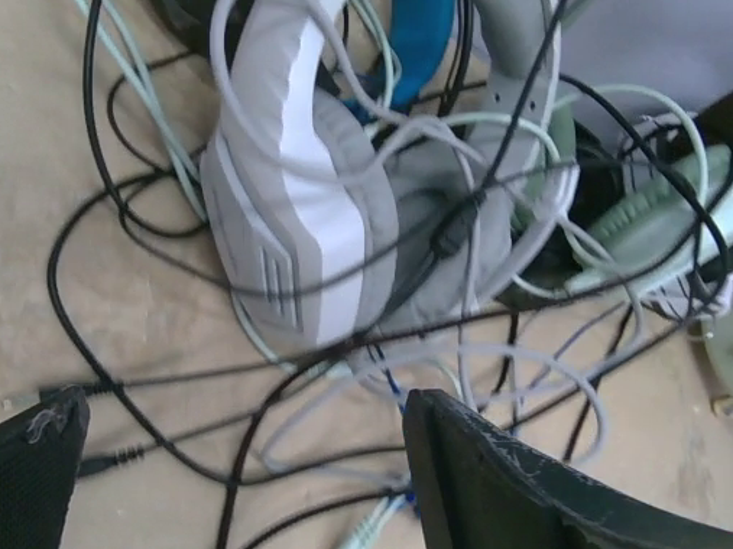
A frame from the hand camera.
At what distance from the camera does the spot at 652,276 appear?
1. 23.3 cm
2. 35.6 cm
2
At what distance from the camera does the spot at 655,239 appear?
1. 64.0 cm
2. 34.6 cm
2
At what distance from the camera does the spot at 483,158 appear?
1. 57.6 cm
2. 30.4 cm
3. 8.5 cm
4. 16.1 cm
2
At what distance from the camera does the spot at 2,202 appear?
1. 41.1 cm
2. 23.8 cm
2
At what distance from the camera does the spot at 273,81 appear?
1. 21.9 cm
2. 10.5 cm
1
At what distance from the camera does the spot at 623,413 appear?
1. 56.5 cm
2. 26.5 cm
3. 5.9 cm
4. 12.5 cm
1
